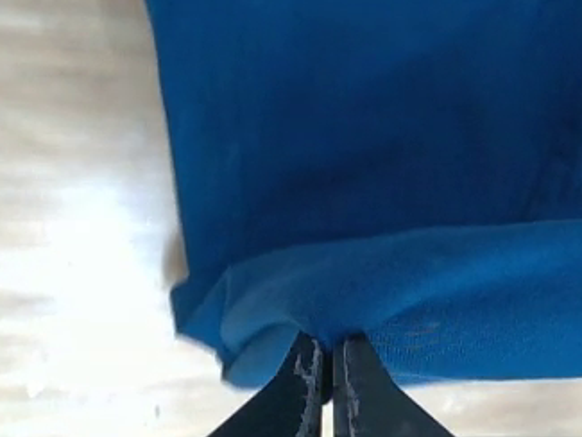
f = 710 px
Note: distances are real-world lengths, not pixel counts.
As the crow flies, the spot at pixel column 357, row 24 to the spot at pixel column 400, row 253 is 0.137 metres.
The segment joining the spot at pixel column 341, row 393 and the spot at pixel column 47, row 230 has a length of 0.188 metres.
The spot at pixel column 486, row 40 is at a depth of 0.285 metres.
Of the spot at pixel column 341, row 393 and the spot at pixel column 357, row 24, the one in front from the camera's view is the spot at pixel column 341, row 393.
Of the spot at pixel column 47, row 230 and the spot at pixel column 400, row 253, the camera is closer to the spot at pixel column 400, row 253.
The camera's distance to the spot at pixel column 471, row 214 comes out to 0.305 metres.
